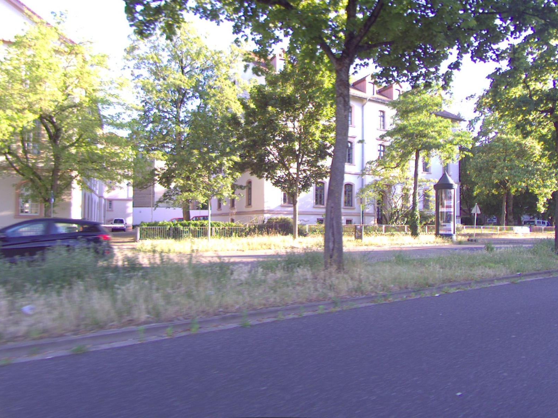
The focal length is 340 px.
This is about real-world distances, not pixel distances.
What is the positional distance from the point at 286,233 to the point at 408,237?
8.98 meters

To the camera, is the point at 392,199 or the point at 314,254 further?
the point at 392,199

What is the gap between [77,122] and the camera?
55.5 feet

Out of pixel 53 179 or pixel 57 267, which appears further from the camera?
pixel 53 179

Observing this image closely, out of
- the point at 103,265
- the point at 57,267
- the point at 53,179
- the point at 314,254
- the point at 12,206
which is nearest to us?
the point at 57,267

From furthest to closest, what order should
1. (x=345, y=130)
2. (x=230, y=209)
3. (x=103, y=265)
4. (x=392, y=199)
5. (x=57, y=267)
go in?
(x=230, y=209)
(x=392, y=199)
(x=345, y=130)
(x=103, y=265)
(x=57, y=267)

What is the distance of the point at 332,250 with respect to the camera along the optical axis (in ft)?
22.6

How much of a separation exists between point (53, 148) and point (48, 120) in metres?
1.46

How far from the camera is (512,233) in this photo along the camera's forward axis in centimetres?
3668

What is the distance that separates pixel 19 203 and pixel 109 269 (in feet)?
68.8

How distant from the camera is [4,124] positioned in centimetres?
1559

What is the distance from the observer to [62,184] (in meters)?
21.2

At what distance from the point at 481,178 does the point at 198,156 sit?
32.7 metres

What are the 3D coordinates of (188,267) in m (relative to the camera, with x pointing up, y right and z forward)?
(-0.98, -1.59, 5.99)

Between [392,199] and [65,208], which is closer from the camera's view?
[65,208]

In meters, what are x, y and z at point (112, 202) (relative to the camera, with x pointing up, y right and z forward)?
(0.93, -24.46, 50.00)

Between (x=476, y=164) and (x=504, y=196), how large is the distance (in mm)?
10533

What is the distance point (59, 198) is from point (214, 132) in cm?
1149

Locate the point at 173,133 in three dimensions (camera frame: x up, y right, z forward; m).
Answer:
(6.20, -9.01, 29.26)

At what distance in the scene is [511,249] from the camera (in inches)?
501

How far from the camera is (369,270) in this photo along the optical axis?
24.8 feet

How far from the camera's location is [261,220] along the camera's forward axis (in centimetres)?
2662

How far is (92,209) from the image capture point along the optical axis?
4017cm
